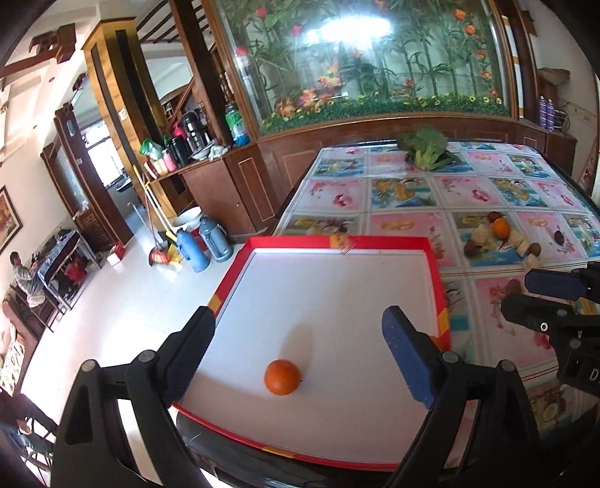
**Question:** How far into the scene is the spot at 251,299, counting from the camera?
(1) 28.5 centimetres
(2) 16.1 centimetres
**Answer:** (1) 28.5 centimetres

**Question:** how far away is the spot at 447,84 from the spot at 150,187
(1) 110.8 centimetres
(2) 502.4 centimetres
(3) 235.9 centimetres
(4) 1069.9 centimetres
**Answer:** (3) 235.9 centimetres

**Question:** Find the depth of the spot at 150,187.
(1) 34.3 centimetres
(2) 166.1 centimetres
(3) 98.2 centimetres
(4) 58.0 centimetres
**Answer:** (2) 166.1 centimetres

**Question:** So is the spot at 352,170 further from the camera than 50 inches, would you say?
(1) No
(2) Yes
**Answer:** (1) No

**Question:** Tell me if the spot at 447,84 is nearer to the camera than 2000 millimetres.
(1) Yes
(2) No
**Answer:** (1) Yes

